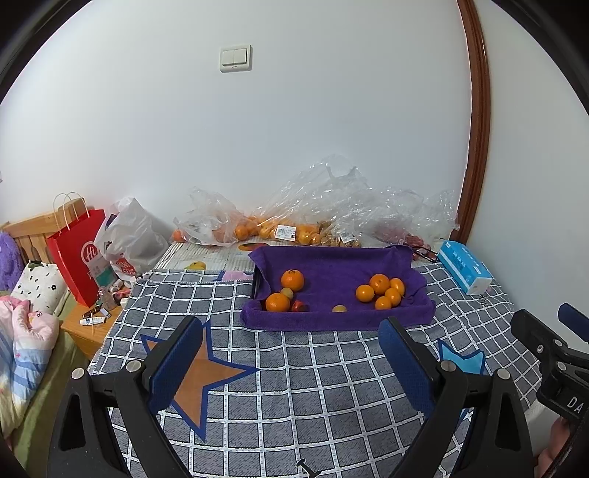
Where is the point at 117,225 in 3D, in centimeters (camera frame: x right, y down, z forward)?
(-47.1, -8.1, 47.9)

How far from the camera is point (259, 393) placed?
0.824ft

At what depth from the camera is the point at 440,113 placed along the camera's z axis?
1.633 ft

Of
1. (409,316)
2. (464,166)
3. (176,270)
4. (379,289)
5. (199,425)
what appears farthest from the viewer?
(464,166)

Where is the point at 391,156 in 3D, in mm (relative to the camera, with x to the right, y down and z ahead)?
(302, -299, 584)

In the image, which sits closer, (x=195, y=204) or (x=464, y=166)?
(x=195, y=204)

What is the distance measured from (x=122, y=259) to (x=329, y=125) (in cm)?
72.2

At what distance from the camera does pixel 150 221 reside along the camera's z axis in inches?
22.68

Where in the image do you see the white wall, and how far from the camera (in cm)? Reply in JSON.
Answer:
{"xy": [294, 128], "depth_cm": 54.7}

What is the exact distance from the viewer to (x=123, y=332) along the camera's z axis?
29.9cm

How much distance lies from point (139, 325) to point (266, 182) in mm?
491

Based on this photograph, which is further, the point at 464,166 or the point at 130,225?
the point at 464,166

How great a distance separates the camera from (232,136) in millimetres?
551

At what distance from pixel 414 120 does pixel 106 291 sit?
1.100 m

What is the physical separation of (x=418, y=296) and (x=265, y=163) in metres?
0.511

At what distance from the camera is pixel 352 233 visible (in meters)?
0.572

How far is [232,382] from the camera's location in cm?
26.1

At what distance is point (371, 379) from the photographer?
27.0cm
